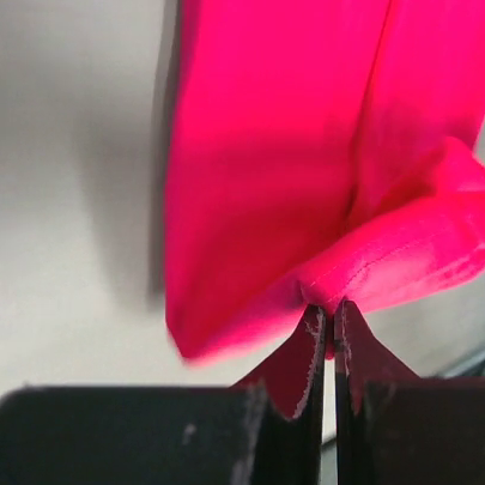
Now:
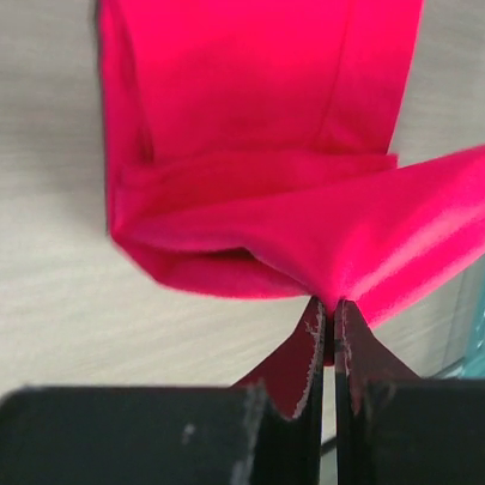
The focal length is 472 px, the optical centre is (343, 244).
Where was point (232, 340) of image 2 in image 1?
hidden
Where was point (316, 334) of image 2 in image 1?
on the gripper
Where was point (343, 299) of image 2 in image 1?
on the gripper
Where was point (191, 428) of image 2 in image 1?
on the gripper
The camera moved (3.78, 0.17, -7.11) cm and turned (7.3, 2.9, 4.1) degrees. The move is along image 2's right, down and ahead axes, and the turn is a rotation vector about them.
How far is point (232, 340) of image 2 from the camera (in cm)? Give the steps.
Match in image 1: hidden, so can't triangulate
Depth ≈ 33.5 cm
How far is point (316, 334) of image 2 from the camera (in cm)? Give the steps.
Match in image 1: it moves with the camera, so can't triangulate
Depth ≈ 10.5 cm
